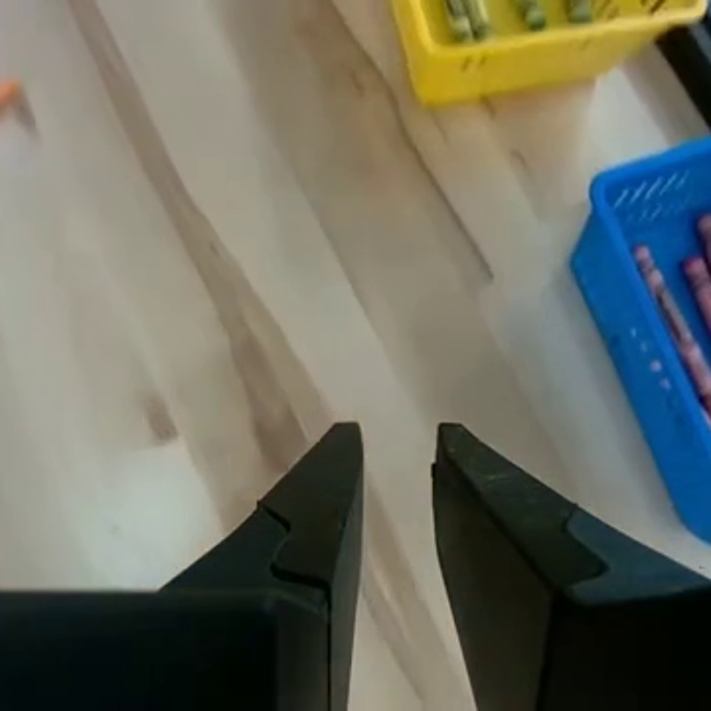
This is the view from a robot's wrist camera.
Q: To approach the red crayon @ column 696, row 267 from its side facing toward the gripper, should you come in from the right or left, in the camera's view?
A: left
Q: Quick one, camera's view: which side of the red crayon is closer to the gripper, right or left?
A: left
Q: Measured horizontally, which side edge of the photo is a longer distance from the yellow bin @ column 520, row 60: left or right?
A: left
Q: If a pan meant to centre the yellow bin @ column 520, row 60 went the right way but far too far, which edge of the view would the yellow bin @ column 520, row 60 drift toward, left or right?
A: left
